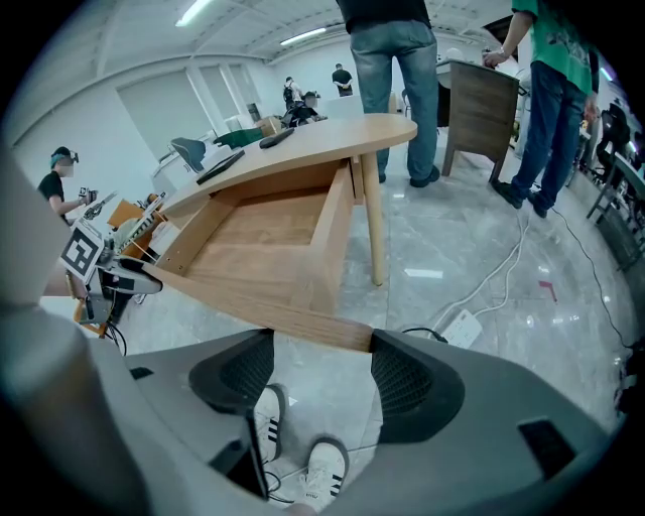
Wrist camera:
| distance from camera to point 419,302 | 43 cm |
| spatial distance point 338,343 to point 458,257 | 67 cm |
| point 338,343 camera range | 8 cm |
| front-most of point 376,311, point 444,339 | Point 444,339 |
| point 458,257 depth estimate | 48 cm |
